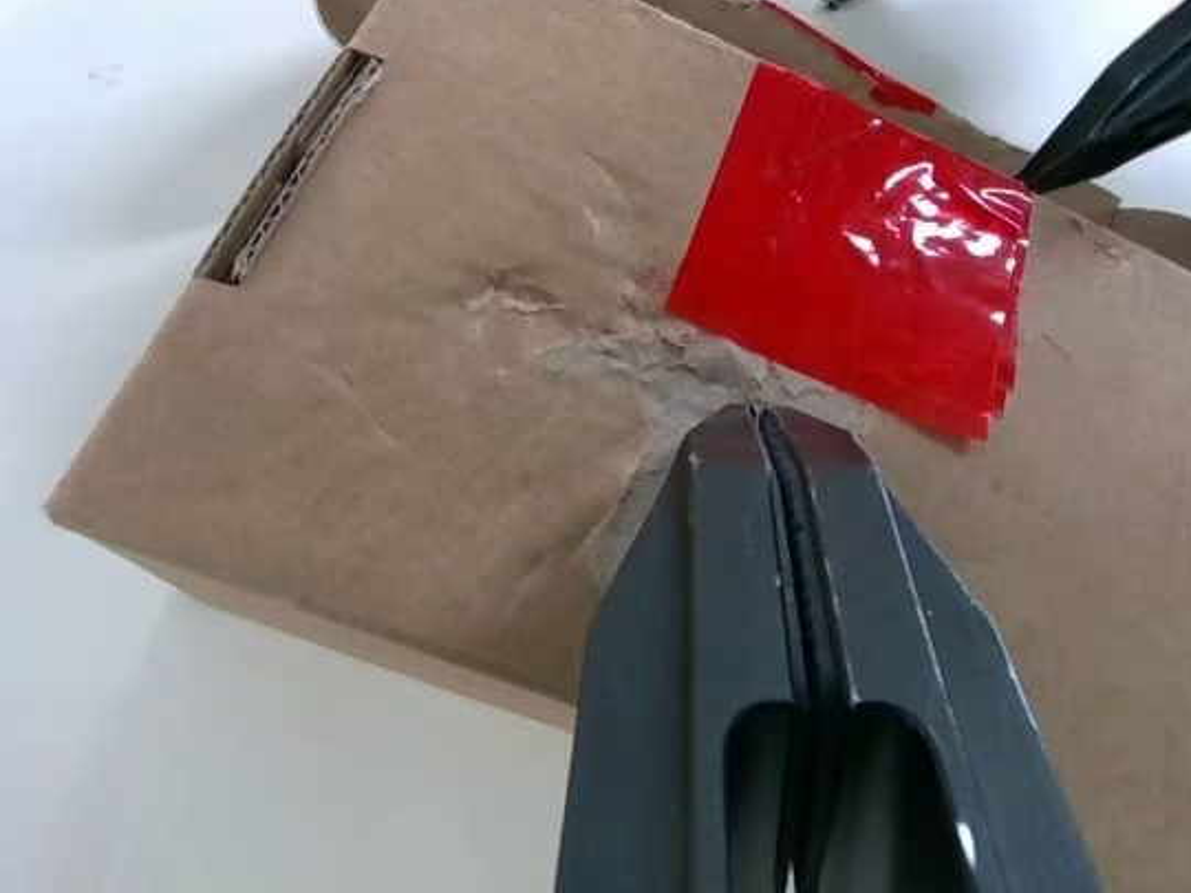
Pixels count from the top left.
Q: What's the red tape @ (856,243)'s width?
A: around 4.8 centimetres
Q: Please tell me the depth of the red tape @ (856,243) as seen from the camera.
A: around 12.1 centimetres
